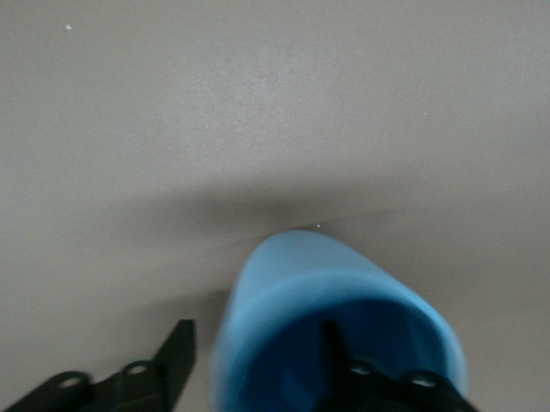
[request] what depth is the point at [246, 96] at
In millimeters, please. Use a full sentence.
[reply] The distance between the lens and the point at [246, 96] is 185 millimeters.
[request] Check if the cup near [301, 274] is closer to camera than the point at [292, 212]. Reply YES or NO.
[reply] YES
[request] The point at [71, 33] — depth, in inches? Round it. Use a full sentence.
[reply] The point at [71, 33] lies at roughly 7 inches from the camera.
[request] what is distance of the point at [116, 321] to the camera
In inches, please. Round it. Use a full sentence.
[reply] Along the camera's viewing axis, the point at [116, 321] is 8 inches out.
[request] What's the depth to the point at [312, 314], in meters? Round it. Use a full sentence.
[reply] The point at [312, 314] has a depth from the camera of 0.18 meters.
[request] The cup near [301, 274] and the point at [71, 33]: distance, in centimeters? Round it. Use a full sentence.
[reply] The estimated distance from the point at [71, 33] to the cup near [301, 274] is 17 centimeters.
